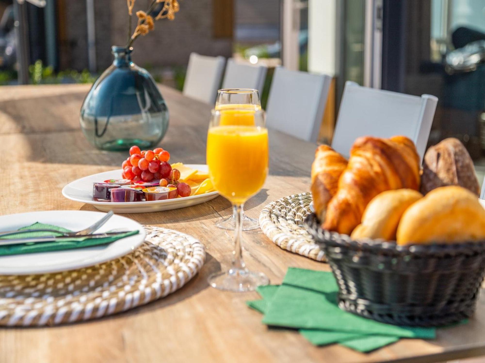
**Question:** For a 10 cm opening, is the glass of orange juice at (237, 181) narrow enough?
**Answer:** yes

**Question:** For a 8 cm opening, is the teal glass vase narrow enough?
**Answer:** no

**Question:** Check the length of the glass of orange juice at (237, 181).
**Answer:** 20.5 cm

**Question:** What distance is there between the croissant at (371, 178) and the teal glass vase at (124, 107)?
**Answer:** 91.0 cm

